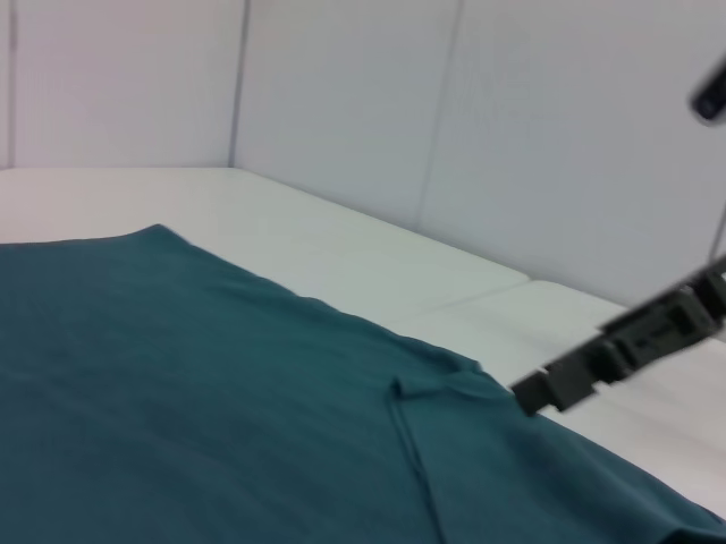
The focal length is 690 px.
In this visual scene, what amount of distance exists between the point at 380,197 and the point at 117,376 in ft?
2.13

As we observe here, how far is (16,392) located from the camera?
0.42 metres

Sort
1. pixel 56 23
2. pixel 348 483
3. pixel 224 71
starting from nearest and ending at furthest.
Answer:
pixel 348 483 < pixel 56 23 < pixel 224 71

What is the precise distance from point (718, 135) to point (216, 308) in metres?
0.57

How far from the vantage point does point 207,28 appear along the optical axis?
3.559ft

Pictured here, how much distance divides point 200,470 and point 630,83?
67.9cm

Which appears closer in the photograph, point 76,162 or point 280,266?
point 280,266

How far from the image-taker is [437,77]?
958 mm

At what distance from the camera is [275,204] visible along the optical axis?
101.1 centimetres

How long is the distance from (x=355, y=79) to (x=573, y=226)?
1.290 ft

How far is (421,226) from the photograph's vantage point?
101.3cm

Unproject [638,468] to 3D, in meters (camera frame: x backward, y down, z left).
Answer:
(-0.452, 0.125, -0.183)

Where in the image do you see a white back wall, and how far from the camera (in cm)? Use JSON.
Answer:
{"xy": [340, 91], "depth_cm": 105.8}

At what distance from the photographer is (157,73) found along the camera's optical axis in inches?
41.01

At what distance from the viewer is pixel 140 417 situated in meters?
0.41

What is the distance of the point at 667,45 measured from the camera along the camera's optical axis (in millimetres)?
779

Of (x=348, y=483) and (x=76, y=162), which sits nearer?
(x=348, y=483)

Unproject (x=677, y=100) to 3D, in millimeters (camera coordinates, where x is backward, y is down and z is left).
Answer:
(-783, -198, -361)
